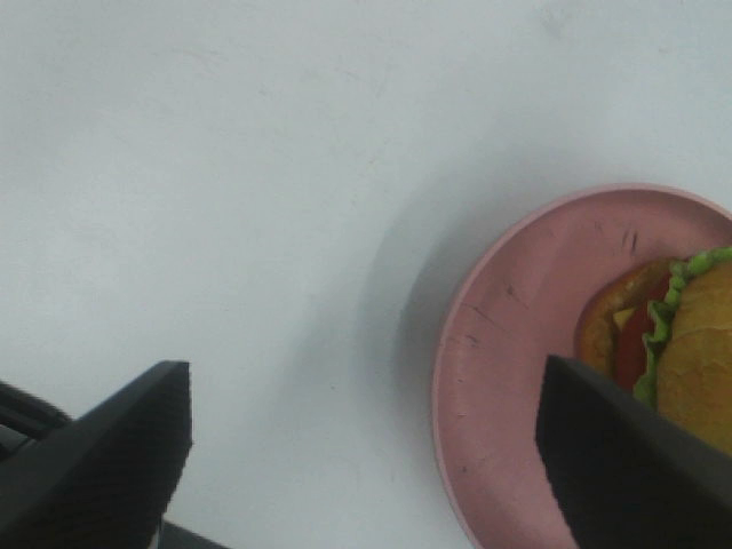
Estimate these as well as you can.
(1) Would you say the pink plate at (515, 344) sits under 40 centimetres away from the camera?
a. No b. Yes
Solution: b. Yes
